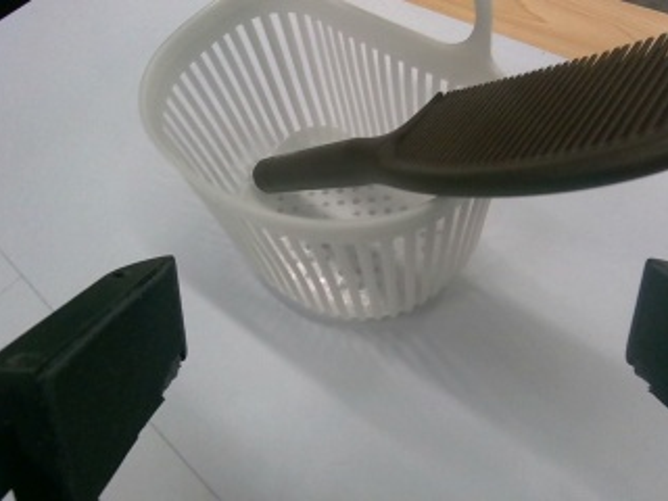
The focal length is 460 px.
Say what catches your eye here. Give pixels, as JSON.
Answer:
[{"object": "white slatted plastic basket", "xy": [339, 188]}]

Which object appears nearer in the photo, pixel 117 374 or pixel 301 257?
pixel 117 374

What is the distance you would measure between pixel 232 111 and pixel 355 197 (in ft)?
0.24

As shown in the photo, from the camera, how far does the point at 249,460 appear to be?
0.19 m

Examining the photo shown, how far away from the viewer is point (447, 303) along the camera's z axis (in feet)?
0.68

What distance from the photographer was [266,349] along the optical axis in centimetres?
21.3

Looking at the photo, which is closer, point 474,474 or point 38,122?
point 474,474

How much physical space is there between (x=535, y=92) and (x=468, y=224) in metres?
0.05

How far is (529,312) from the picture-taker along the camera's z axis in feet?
0.65

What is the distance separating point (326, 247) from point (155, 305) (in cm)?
7.1

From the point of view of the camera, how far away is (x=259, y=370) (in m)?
0.21

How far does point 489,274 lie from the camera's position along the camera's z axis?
0.21 meters

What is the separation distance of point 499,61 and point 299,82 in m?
0.13

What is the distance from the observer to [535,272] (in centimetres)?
20.7

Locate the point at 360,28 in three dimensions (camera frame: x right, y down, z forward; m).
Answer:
(0.010, -0.087, 0.177)

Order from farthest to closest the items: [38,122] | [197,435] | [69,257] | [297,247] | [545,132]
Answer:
[38,122] → [69,257] → [197,435] → [297,247] → [545,132]

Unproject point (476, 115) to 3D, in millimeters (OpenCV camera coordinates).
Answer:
(42, -40, 131)

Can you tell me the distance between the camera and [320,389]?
0.655 ft
